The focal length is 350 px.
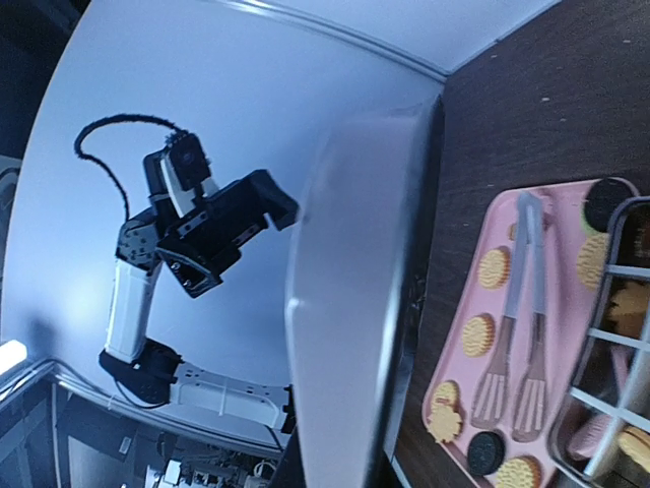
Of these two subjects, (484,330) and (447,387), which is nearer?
(484,330)

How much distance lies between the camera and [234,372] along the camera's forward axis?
73.3cm

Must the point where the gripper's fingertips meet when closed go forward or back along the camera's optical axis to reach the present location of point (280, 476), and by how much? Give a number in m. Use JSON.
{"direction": "back", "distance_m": 0.031}

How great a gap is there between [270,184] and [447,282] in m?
0.29

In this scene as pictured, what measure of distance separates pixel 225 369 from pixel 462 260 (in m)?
0.57

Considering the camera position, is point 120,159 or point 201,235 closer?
point 201,235

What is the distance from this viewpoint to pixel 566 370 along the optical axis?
0.23 m

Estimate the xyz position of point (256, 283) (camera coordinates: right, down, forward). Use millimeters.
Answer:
(-158, 89, 724)

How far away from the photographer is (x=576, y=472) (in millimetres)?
141

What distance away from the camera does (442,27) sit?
1.874 feet

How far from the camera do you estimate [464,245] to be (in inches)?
18.13

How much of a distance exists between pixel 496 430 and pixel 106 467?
5.04 m

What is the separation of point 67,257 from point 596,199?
936 millimetres

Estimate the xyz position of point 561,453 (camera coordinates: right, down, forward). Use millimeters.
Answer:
(153, 141, 163)

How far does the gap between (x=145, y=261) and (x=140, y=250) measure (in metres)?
0.02

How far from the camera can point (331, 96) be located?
71.7cm

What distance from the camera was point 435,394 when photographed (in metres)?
0.39

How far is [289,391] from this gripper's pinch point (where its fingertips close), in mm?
505

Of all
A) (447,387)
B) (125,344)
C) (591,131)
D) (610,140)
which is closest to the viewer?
(610,140)

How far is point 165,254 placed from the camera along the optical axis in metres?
0.29

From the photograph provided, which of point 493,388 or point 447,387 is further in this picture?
point 447,387

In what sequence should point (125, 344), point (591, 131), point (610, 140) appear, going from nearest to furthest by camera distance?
point (610, 140) < point (591, 131) < point (125, 344)

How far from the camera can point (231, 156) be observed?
69.3 centimetres

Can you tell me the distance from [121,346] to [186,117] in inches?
19.02

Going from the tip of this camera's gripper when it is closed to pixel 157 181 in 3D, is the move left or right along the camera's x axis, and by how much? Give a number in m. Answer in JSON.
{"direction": "left", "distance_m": 0.209}

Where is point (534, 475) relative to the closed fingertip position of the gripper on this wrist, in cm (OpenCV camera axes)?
(16.6, 13.7, 11.1)

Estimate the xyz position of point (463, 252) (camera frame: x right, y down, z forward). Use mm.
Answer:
(187, 16, 458)
